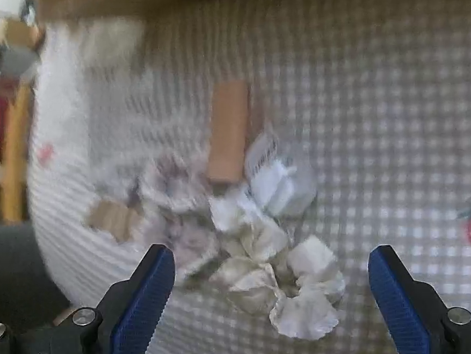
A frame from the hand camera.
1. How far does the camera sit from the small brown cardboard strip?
about 0.160 m
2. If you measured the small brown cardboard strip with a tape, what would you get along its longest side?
about 0.050 m
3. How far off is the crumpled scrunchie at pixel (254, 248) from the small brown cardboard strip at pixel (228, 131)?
about 0.063 m
